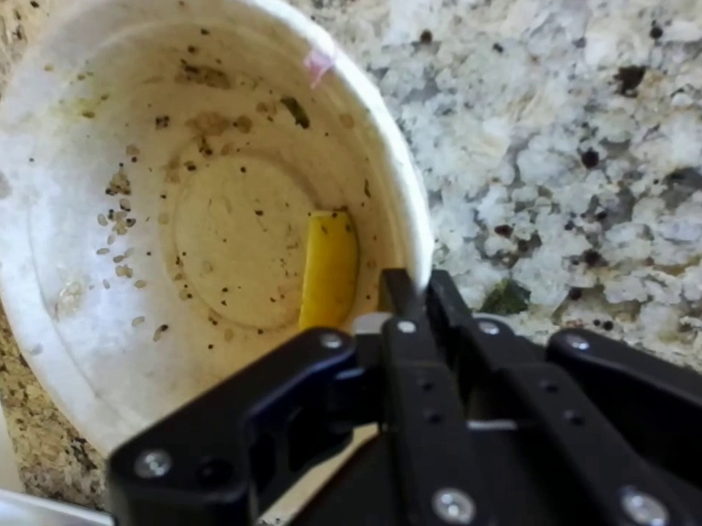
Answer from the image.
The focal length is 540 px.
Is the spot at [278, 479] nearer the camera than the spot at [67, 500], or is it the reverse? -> Looks like the spot at [278, 479].
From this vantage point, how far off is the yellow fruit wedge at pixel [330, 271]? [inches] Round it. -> It's roughly 8 in from the lens.
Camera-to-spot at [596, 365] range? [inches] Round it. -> Close to 5 in.
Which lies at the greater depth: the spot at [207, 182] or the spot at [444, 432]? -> It would be the spot at [207, 182].
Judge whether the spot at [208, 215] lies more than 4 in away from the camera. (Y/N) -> Y.
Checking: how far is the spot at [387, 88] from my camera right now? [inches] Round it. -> 9 in.
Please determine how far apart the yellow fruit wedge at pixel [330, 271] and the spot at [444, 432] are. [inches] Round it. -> Somewhere around 5 in.
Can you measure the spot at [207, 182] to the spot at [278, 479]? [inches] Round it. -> Somewhere around 6 in.
